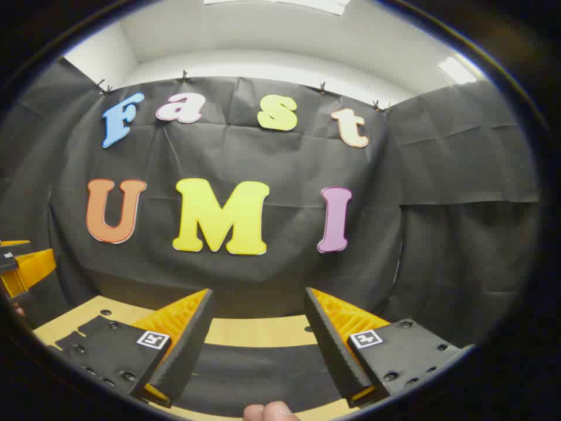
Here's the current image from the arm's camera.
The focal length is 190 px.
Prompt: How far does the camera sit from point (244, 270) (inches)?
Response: Looks like 28.7 inches.

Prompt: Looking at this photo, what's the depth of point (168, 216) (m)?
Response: It's about 0.677 meters away.

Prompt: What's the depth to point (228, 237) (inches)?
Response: Maybe 29.1 inches.

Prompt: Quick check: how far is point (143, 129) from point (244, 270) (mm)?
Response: It's about 868 millimeters.

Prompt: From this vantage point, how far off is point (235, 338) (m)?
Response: Around 0.488 meters.

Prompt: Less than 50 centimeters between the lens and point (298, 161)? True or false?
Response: false

